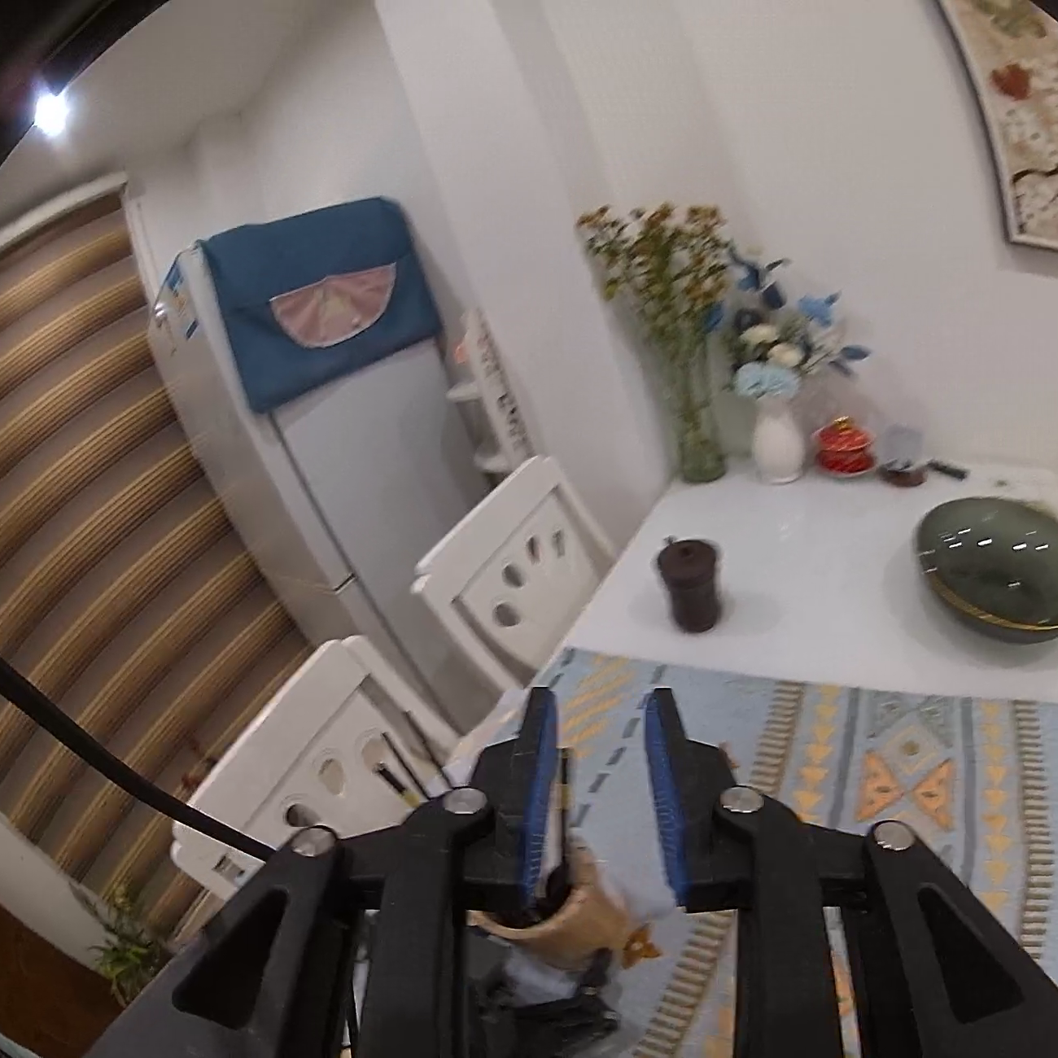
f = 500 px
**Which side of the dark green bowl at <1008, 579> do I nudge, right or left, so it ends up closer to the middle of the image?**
right

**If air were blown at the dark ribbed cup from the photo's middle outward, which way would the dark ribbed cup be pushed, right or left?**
right

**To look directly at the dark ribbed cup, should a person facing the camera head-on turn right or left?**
left

